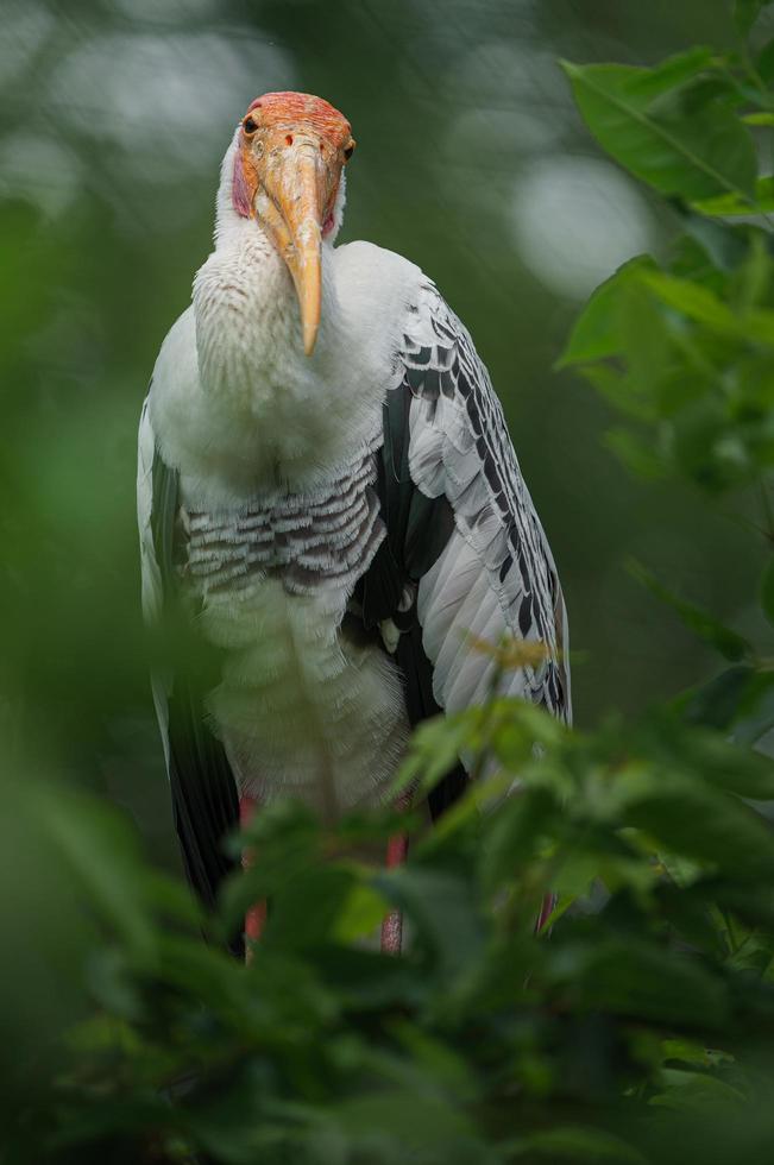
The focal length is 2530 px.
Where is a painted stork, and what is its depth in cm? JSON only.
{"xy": [322, 503], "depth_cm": 214.5}
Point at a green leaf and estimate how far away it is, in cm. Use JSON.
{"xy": [665, 127], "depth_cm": 144.0}
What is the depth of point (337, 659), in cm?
217.7
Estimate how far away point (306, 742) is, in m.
2.248
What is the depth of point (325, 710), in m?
2.214
